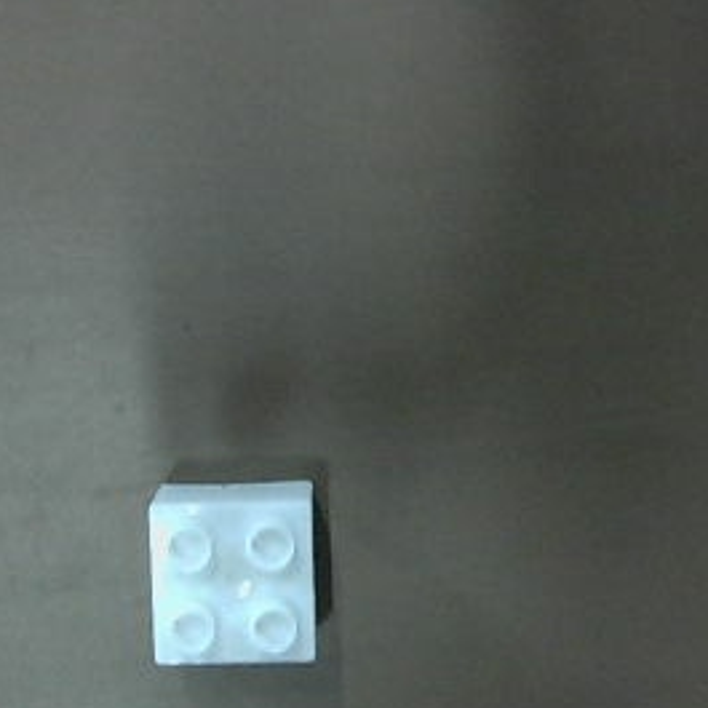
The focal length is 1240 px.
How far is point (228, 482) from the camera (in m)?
0.259
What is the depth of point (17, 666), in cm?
26.5
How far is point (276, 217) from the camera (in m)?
0.253
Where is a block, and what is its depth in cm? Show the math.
Pixel: (228, 546)
Edge pixels: (229, 485), (234, 664)
Size in pixels = sqrt((234 - 229)^2 + (664 - 485)^2) = 179 px
True size ≈ 3.5 cm
Depth = focal length * true size / size in pixels = 1240 * 3.5 / 179 = 24.2 cm
